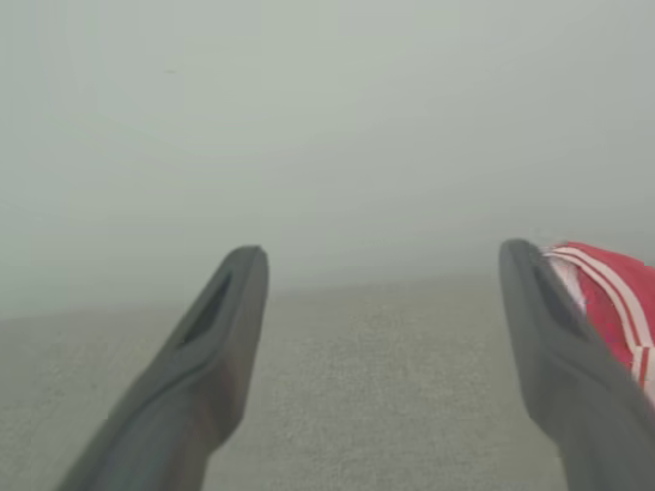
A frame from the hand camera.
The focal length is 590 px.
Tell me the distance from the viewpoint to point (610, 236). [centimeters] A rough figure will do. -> 67 centimeters
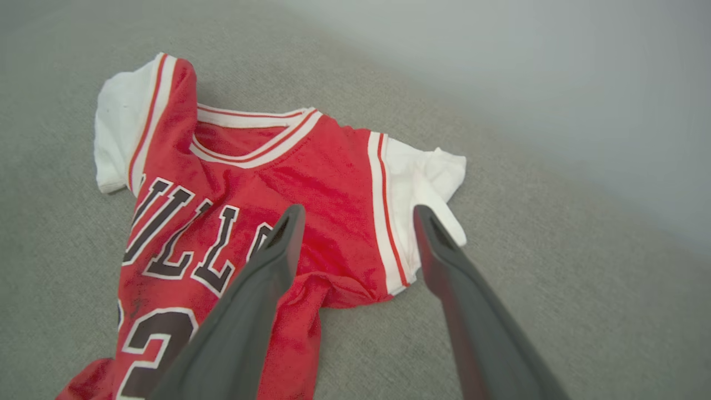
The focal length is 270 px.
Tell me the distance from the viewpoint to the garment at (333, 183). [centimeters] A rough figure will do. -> 23 centimeters
